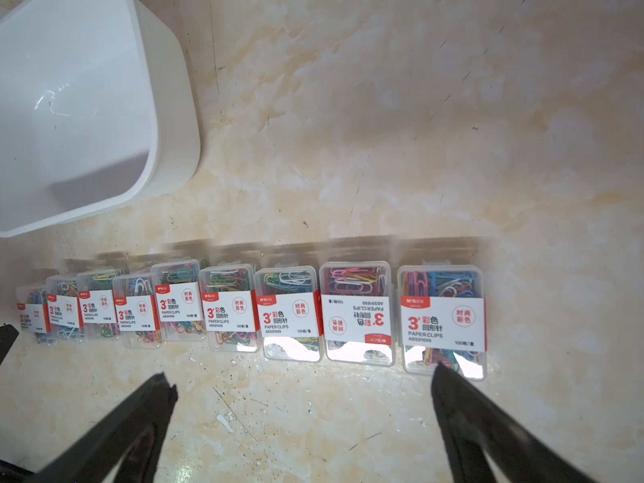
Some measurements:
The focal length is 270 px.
* **depth reading for the bench at (x=468, y=146):** 192 mm
* **the surface at (x=605, y=218) camera range:** 178 mm
* **camera range to the storage box at (x=176, y=158):** 207 mm
* **camera-to-surface at (x=165, y=412) distance:** 90 mm
* **distance camera to the surface at (x=472, y=273):** 181 mm
* **the surface at (x=587, y=420) depth:** 193 mm
* **the surface at (x=351, y=63) distance from lens:** 204 mm
* **the surface at (x=472, y=37) distance from viewpoint:** 183 mm
